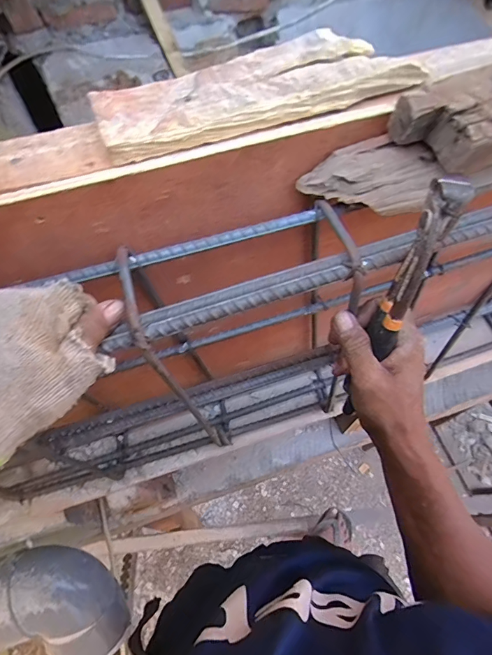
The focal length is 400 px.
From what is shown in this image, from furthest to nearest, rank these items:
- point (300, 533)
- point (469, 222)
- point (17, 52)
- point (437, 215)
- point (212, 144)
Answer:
1. point (300, 533)
2. point (17, 52)
3. point (469, 222)
4. point (212, 144)
5. point (437, 215)

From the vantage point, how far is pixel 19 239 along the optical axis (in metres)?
0.294

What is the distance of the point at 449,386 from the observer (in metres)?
0.855

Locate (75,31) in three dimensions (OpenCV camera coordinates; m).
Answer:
(-0.433, -0.750, 1.011)

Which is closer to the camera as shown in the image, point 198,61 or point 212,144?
point 212,144

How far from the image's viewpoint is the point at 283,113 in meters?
0.286

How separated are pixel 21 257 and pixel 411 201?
30.3 cm

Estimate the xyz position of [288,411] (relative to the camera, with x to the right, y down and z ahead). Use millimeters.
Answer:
(63, 126, 599)

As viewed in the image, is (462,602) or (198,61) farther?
(198,61)

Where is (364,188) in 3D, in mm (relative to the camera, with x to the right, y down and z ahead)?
(92, -108, 311)

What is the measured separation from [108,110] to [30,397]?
0.198 metres

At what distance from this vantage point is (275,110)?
0.281 m

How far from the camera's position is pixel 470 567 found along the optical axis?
1.100 ft

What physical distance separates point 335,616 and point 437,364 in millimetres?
411

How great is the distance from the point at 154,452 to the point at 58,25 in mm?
1083

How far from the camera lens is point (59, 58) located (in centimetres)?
101.8

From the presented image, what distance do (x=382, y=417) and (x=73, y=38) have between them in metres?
1.198

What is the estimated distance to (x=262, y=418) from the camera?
1.959 feet

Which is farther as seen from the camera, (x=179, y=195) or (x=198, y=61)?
(x=198, y=61)

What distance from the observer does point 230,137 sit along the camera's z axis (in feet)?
0.947

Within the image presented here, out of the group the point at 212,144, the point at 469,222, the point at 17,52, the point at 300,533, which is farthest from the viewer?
the point at 300,533

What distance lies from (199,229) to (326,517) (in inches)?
45.03

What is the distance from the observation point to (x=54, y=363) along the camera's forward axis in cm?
24.1
